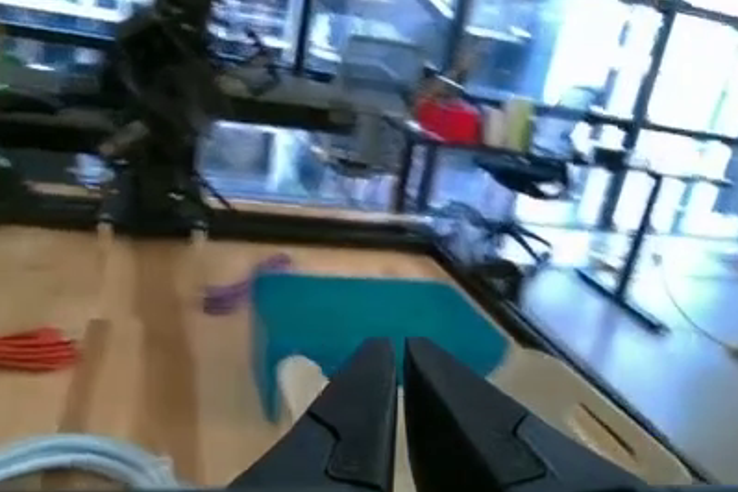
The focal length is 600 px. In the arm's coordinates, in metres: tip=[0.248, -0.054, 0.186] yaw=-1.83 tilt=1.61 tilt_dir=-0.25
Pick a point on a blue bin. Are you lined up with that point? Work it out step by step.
Blue bin: at (319, 313)
Spot straight below the gripper: below the image
Error right in the image: about -0.016 m
Error up in the image: about 0.357 m
Image right, in the arm's axes = (cos(yaw), sin(yaw)) = (cos(-1.83), sin(-1.83)) = (-0.256, -0.967)
Image up, in the arm's axes = (-sin(yaw), cos(yaw)) = (0.967, -0.256)
Move = error right * image right + error up * image up = -0.016 * (-0.256, -0.967) + 0.357 * (0.967, -0.256) = (0.349, -0.076) m
Target = tip + move = (0.248, -0.054) + (0.349, -0.076) = (0.597, -0.130) m
Distance to move = sqrt(0.349^2 + (-0.076)^2) = 0.357 m
Lined up (within 0.02 m)? 0.357 >= 0.02, so no
